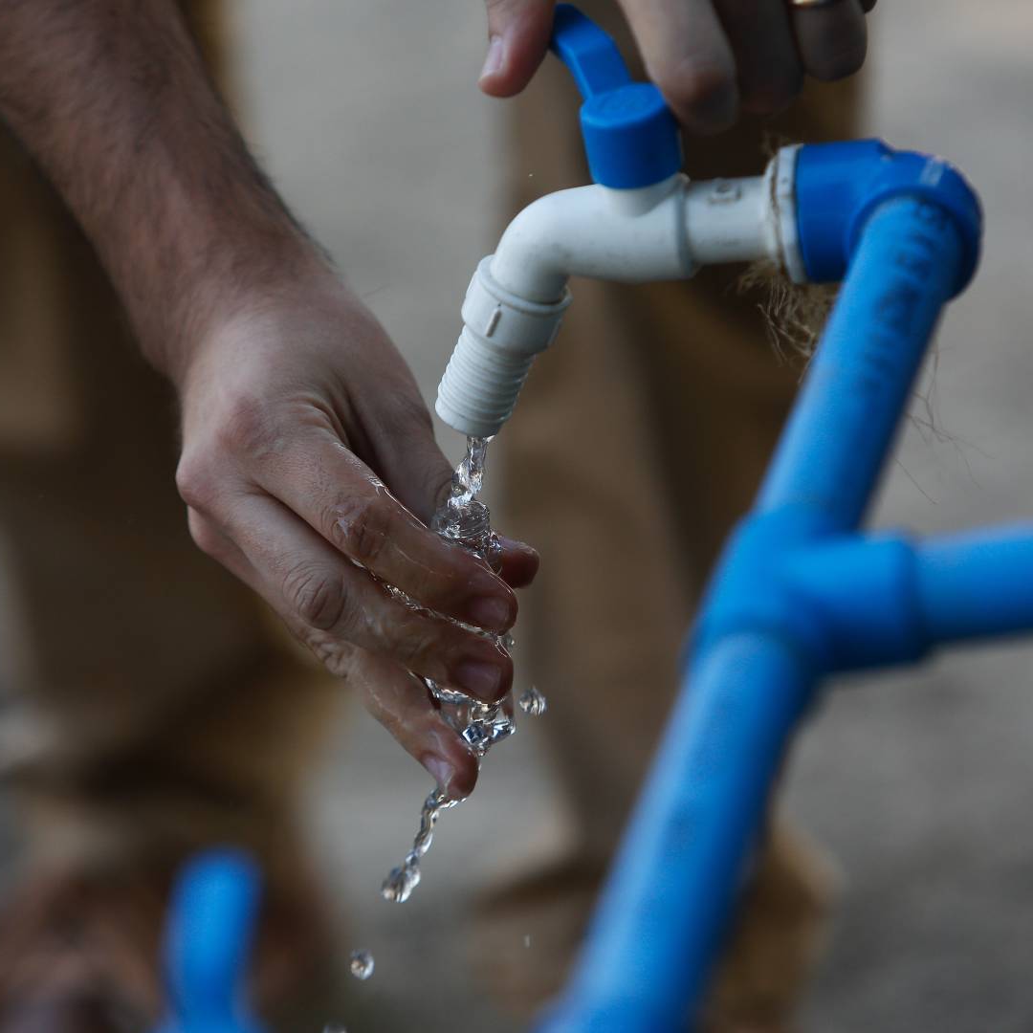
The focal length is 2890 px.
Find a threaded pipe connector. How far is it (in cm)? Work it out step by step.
Location: (494, 353)
Endpoints: (461, 432), (516, 295)
Span in the image = sqrt((516 - 461)**2 + (432 - 295)**2) = 148 px
Real span ~ 4.4 cm
Distance = focal length * real span / span in the image = 2890 * 4.4 / 148 = 85.9 cm
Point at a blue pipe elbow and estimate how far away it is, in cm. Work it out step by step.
Location: (864, 193)
Endpoints: (797, 199), (980, 207)
Span in the image = sqrt((980 - 797)**2 + (207 - 199)**2) = 183 px
Real span ~ 5.2 cm
Distance = focal length * real span / span in the image = 2890 * 5.2 / 183 = 82.1 cm
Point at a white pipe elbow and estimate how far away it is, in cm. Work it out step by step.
Location: (601, 252)
Endpoints: (443, 377), (792, 164)
Span in the image = sqrt((792 - 443)**2 + (377 - 164)**2) = 409 px
Real span ~ 11.8 cm
Distance = focal length * real span / span in the image = 2890 * 11.8 / 409 = 83.4 cm
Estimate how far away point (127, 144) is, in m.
0.96
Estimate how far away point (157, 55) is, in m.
0.96
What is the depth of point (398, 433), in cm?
90.0
